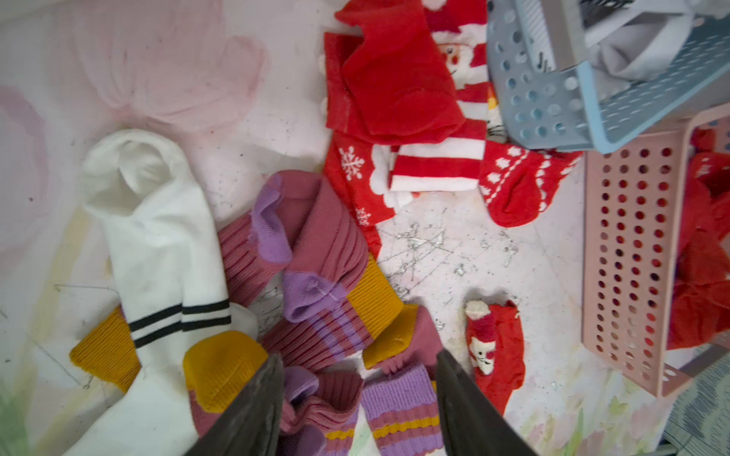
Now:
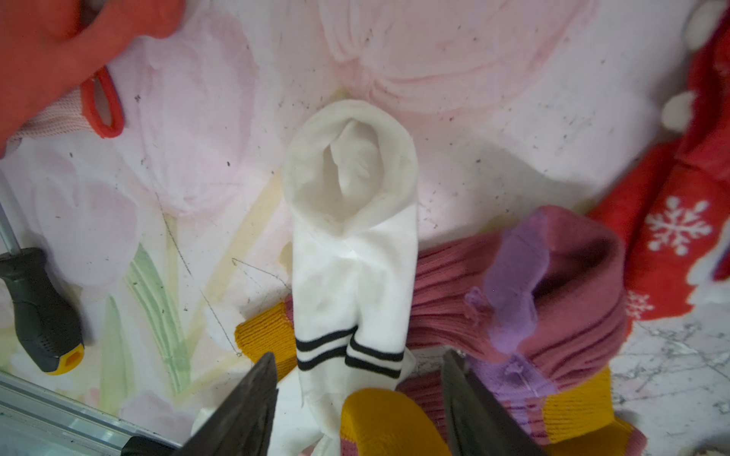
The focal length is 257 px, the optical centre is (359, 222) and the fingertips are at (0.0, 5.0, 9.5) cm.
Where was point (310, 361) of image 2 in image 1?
[145, 337]
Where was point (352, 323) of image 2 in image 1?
[180, 296]
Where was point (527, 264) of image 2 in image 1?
[264, 200]
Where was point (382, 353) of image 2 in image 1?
[206, 305]
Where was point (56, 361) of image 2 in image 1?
out of view
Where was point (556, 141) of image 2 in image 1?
[283, 134]
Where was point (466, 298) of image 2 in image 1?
[248, 239]
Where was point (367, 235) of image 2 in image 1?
[165, 217]
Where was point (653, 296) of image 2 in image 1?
[366, 207]
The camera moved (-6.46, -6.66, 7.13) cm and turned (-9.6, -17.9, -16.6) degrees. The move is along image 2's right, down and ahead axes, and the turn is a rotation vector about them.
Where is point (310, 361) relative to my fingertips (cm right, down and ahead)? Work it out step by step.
Match in image 1: (145, 337)
Lens distortion: small
Corrected for the turn = (145, 337) rotated by (9.6, 17.9, 16.6) degrees = (248, 232)
Shift in y = 232 - 361 = -129 px
Pixels from centre = 232 - 222 = 10 px
Depth = (focal length · move down - pixels from centre · move ahead) / shift = (257 · (-6.66) - 10 · 7.13) / (-129) = (-1711.62 - 71.3) / (-129) = -1782.92 / (-129) = 13.8 cm
Right of the camera ≈ -2.7 cm
Down from the camera ≈ 7.0 cm
Offset = (right, down, depth) - fingertips = (-2.7, 7.0, 13.8) - (0.0, 5.0, 9.5) = (-2.7, 2.0, 4.3) cm
Between the fingers? no
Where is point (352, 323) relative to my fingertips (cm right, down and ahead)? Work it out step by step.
Match in image 1: (180, 296)
Lens distortion: small
Corrected for the turn = (180, 296) rotated by (9.6, 17.9, 16.6) degrees = (277, 210)
Shift in y = 210 - 323 = -113 px
Pixels from centre = 210 - 222 = -12 px
Depth = (focal length · move down - pixels from centre · move ahead) / shift = (257 · (-6.66) - (-12) · 7.13) / (-113) = (-1711.62 - (-85.56)) / (-113) = -1626.06 / (-113) = 14.4 cm
Right of the camera ≈ -0.4 cm
Down from the camera ≈ 5.3 cm
Offset = (right, down, depth) - fingertips = (-0.4, 5.3, 14.4) - (0.0, 5.0, 9.5) = (-0.4, 0.3, 4.9) cm
Between the fingers? no
